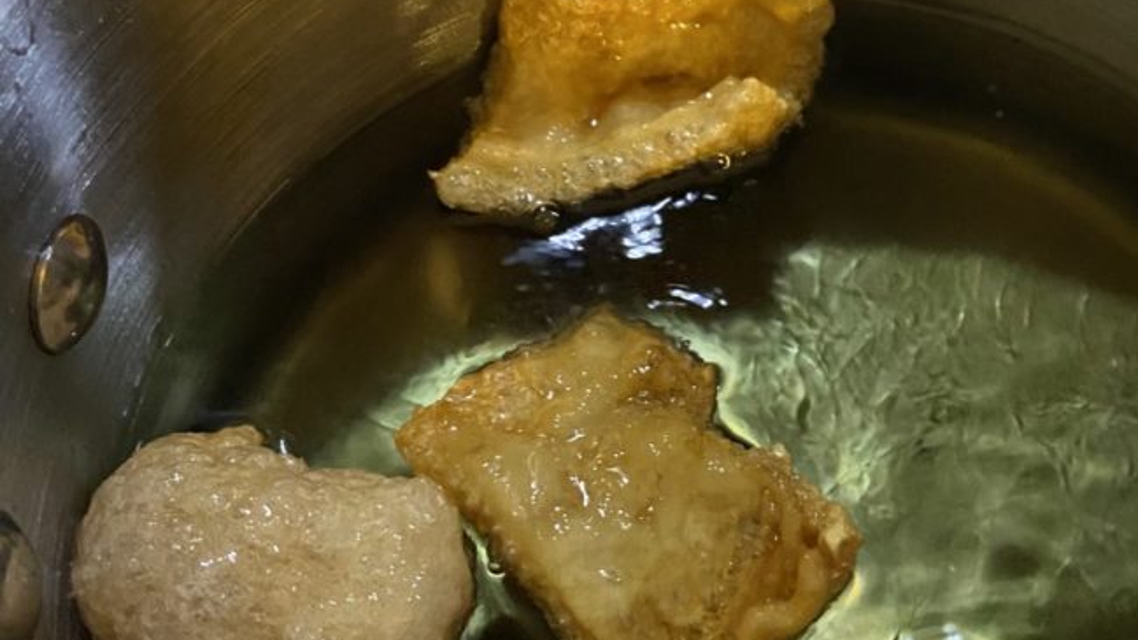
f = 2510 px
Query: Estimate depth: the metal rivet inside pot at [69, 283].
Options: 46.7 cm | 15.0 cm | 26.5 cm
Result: 26.5 cm
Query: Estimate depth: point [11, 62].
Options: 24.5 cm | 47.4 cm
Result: 24.5 cm
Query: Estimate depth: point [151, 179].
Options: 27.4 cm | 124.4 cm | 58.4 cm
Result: 27.4 cm
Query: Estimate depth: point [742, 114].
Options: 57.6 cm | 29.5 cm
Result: 29.5 cm
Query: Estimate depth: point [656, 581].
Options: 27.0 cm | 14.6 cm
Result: 27.0 cm
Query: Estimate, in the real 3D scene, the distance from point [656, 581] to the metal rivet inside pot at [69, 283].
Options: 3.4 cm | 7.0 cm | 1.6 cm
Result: 7.0 cm
